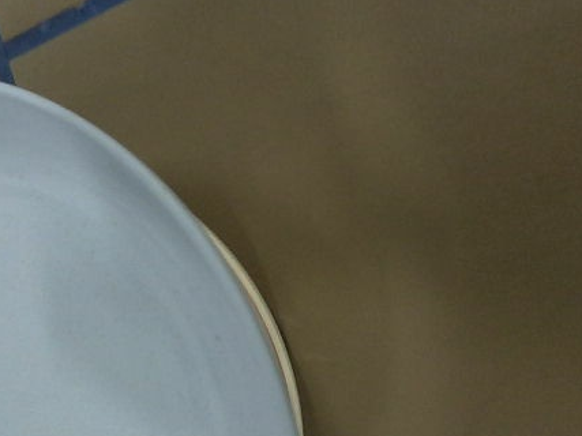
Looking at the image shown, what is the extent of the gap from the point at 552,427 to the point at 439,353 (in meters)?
0.049

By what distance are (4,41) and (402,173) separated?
0.690ft

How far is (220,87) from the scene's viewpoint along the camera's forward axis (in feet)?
0.903

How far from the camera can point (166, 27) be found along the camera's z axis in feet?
0.916

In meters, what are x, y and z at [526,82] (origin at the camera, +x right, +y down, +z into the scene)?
(0.087, -0.051, 0.238)

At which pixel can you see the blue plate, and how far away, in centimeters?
(18,319), 19.5 centimeters

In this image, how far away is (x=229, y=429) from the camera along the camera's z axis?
175 mm

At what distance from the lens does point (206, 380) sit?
179mm

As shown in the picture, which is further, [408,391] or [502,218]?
[408,391]

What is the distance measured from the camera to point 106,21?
28.8cm

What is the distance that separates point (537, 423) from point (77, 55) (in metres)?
0.258

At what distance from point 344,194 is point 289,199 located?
0.079 ft

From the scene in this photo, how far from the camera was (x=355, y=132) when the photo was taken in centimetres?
26.0

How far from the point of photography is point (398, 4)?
0.248m

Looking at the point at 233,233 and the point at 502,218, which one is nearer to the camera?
the point at 502,218

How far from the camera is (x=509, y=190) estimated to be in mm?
246

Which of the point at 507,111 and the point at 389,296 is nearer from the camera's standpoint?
the point at 507,111

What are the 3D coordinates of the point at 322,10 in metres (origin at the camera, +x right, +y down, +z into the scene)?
(0.013, -0.086, 0.257)
